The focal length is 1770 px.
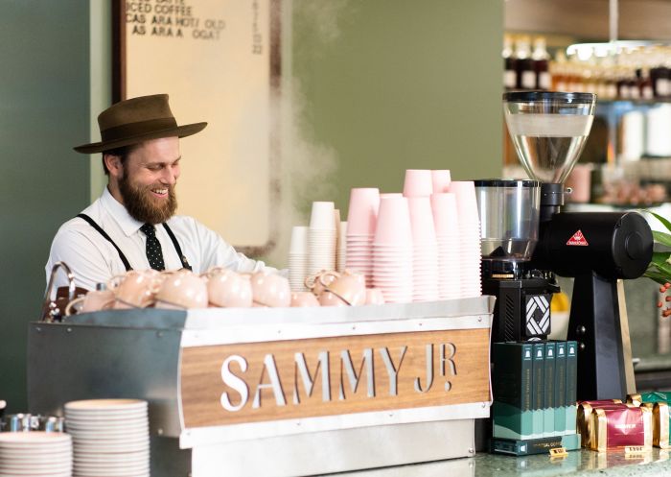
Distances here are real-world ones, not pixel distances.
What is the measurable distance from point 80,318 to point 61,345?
0.07 metres

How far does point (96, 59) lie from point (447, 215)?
2.39 meters

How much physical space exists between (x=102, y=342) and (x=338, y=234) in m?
0.93

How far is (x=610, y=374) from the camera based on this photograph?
4.18 m

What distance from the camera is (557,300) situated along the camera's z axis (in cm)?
981

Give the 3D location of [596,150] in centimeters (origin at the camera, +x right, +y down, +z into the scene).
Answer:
(163, -55, 1100)

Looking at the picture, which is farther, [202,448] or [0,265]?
[0,265]

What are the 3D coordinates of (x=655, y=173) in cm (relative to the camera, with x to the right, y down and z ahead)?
(204, -42, 1127)

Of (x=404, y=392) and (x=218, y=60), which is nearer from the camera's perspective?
(x=404, y=392)

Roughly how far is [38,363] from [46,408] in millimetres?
83

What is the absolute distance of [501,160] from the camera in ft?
24.9

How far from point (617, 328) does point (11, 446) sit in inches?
77.9

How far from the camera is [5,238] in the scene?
230 inches

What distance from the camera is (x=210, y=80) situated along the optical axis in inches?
242

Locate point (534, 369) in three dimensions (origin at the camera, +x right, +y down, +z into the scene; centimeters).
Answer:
(41, 27, 367)

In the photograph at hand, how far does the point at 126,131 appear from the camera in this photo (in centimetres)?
515

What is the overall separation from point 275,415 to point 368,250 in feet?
1.84

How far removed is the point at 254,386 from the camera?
299 cm

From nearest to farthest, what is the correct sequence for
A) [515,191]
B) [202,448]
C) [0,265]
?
[202,448] < [515,191] < [0,265]

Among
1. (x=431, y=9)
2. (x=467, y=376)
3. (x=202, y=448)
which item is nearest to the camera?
(x=202, y=448)

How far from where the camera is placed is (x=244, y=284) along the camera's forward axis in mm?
3041

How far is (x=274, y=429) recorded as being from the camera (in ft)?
9.96
